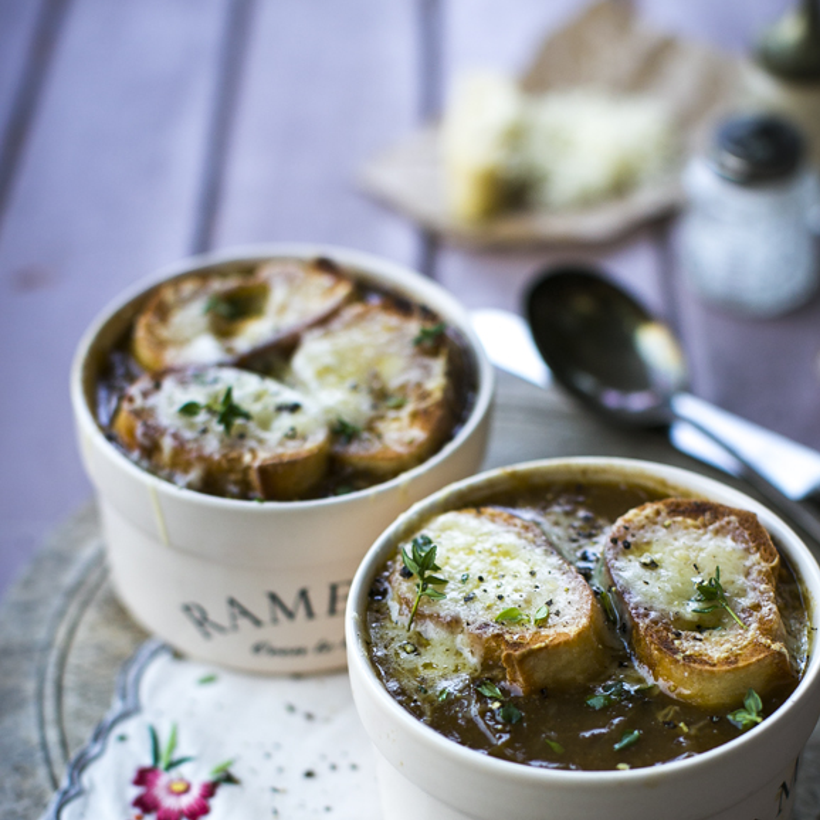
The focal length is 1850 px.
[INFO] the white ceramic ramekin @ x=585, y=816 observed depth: 42.5 cm
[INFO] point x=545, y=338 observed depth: 62.4 cm
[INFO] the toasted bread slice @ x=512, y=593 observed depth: 45.8 cm
